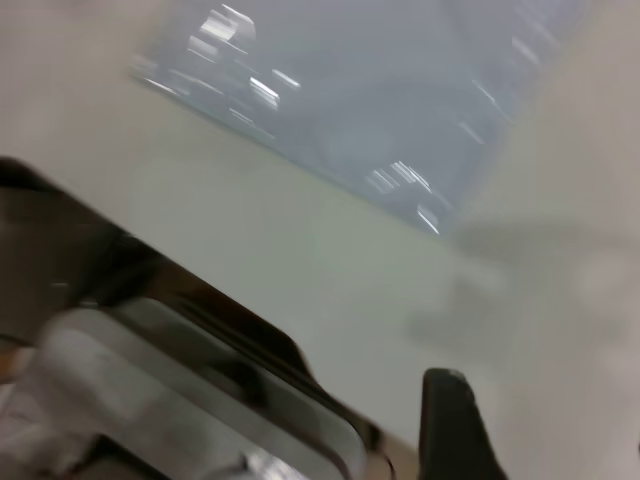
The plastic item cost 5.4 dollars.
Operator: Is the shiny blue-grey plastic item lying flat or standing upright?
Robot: Lying flat
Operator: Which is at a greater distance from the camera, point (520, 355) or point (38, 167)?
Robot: point (38, 167)
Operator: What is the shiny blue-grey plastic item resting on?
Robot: It is resting on a pale, off-white surface.
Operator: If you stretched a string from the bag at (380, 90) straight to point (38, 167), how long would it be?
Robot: 32.8 cm
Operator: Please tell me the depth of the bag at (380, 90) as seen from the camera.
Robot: 51.2 cm
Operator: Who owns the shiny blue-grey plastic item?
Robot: I can't tell from the photo who owns it.
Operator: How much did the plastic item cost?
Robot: It cost 5.4 dollars.
